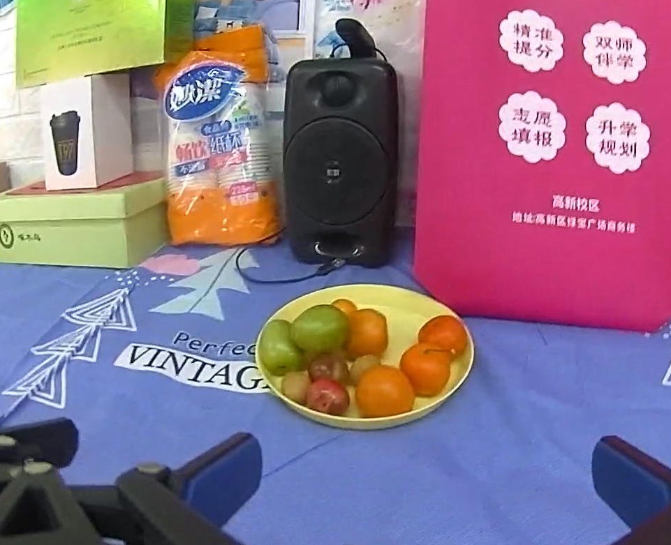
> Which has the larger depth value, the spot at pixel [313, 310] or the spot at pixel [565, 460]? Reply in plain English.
The spot at pixel [313, 310], it's more distant.
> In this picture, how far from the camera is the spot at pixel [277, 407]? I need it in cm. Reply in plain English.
Around 39.6 cm.
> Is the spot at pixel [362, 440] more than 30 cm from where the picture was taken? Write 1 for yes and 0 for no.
1
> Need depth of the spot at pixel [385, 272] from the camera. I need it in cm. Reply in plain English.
I'd say 58.2 cm.
